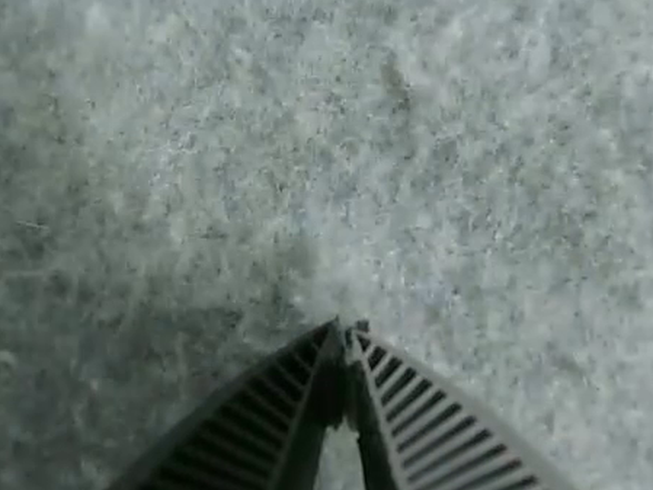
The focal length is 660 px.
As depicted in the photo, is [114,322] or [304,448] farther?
[114,322]

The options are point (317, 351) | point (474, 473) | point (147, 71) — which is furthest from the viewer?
point (147, 71)

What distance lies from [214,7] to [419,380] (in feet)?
0.292

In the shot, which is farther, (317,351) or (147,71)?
(147,71)

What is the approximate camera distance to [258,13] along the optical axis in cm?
13.9

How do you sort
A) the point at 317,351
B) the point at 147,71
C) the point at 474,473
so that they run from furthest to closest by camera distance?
the point at 147,71 → the point at 317,351 → the point at 474,473

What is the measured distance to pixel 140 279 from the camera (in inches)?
5.46

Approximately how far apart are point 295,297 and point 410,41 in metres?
0.057

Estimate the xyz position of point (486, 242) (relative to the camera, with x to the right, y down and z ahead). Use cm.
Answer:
(3.2, -0.1, 12.8)

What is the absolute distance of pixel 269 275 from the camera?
13.4 centimetres

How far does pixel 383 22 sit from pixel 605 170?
5.4 centimetres

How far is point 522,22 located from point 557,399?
0.075 m

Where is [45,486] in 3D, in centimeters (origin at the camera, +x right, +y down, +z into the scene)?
(-5.6, 4.9, 13.8)

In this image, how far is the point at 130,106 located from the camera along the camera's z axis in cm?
14.2

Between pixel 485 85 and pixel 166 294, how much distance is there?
78mm

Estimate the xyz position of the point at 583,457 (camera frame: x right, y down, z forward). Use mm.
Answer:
(49, 41, 122)

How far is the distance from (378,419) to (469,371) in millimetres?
34

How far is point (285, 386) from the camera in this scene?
11.4 centimetres

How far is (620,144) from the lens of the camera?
0.410 ft

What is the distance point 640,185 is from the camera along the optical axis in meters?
0.124

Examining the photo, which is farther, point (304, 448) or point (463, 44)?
point (463, 44)

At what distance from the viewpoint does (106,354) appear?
139 millimetres

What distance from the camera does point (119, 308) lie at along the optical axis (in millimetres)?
139
